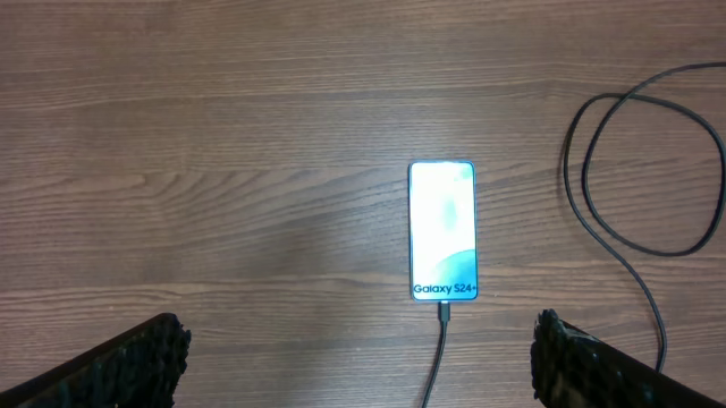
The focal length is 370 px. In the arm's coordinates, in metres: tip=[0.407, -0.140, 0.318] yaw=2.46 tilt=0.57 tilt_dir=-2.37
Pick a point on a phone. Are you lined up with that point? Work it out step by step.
Phone: at (442, 180)
Spot straight below the gripper: (341, 267)
Error right in the image ≈ 0.113 m
Error up in the image ≈ 0.098 m
Image right, in the arm's axes = (cos(yaw), sin(yaw)) = (cos(2.46), sin(2.46)) = (-0.777, 0.630)
Image up, in the arm's axes = (-sin(yaw), cos(yaw)) = (-0.630, -0.777)
Move = error right · image right + error up · image up = 0.113 · (-0.777, 0.630) + 0.098 · (-0.630, -0.777) = (-0.150, -0.005) m
Target = tip + move = (0.407, -0.140) + (-0.150, -0.005) = (0.257, -0.145) m
Distance to move = √((-0.150)² + (-0.005)²) = 0.150 m
Lined up (within 0.02 m)? 0.150 ≥ 0.02, so no
